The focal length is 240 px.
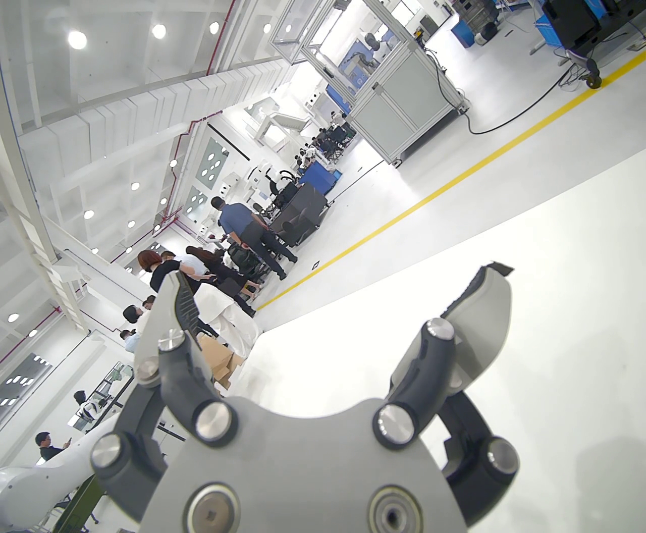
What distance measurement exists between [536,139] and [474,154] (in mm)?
402

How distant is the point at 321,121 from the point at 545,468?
504.3cm

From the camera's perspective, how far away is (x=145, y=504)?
0.051 metres

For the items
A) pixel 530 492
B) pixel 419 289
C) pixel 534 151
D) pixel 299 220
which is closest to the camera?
pixel 530 492

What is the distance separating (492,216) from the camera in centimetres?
120.1

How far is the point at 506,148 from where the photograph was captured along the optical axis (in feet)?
4.777

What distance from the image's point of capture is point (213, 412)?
5.8 cm

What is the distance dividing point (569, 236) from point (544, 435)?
0.213 meters

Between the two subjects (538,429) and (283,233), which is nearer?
(538,429)

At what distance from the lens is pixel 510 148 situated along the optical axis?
142.8 cm

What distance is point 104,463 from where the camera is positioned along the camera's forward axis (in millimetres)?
55

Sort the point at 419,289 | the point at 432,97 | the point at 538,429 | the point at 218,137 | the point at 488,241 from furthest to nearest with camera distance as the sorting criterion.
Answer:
1. the point at 218,137
2. the point at 432,97
3. the point at 419,289
4. the point at 488,241
5. the point at 538,429

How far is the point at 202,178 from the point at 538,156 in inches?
225.03

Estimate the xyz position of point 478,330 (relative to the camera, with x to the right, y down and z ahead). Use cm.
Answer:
(5.3, 2.4, 7.6)

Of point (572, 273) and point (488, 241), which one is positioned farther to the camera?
point (488, 241)

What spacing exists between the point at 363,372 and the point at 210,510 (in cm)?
37.8

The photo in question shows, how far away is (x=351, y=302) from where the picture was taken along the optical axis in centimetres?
54.0

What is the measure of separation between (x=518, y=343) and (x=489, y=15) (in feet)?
15.630

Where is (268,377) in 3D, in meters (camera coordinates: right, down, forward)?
(-0.119, 0.309, 0.613)

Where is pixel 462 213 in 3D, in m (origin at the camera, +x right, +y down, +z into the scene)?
(0.890, -0.267, 1.413)

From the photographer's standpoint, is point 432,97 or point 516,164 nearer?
point 516,164

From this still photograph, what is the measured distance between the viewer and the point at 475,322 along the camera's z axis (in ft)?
0.252

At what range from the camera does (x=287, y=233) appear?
3522 millimetres
